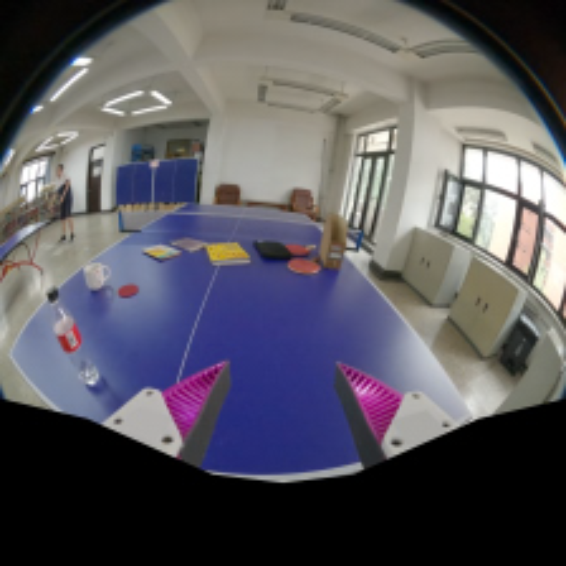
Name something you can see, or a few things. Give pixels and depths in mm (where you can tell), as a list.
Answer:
- red disc (304, 266): 1102 mm
- dark book (274, 248): 1250 mm
- tall tan container (332, 241): 1100 mm
- white cup (97, 276): 613 mm
- clear bottle (84, 362)

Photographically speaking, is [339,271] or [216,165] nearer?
[339,271]

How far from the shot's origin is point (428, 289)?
2679mm

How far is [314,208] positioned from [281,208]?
1.001 meters

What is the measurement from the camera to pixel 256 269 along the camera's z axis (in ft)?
3.344

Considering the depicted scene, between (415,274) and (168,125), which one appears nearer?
(415,274)

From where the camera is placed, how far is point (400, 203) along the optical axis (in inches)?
113.00

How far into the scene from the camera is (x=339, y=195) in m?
6.062

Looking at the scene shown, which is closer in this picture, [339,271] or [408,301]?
[339,271]

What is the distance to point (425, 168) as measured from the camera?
2546 millimetres

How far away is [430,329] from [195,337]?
2.477 metres

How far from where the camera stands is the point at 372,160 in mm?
4453

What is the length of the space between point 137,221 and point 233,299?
115.5 centimetres

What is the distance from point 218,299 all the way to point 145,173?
6.926 m

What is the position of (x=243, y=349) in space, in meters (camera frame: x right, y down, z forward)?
(-0.102, 0.175, 0.548)

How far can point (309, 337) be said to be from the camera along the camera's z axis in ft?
2.071

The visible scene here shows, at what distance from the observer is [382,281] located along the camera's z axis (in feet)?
10.276

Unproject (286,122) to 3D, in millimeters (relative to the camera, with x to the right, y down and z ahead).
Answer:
(102, -4722, 5273)
